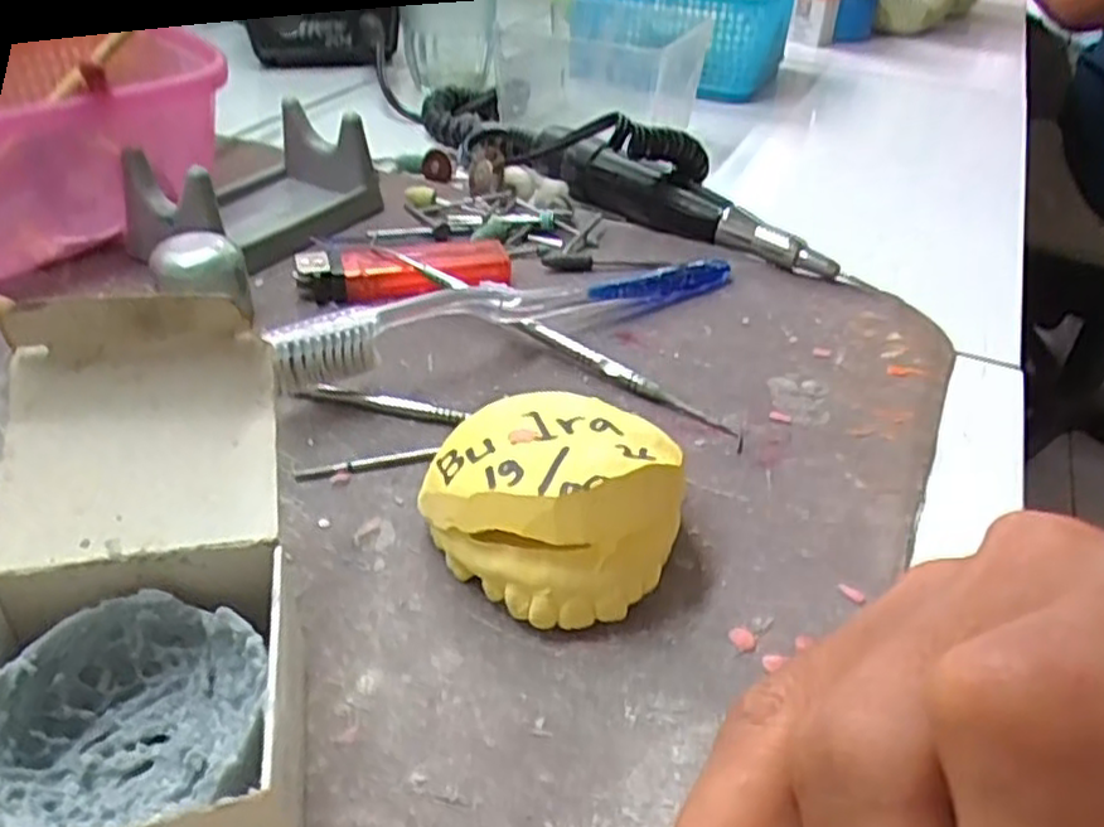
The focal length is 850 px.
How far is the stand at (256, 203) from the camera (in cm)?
34.5
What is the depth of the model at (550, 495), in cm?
20.7
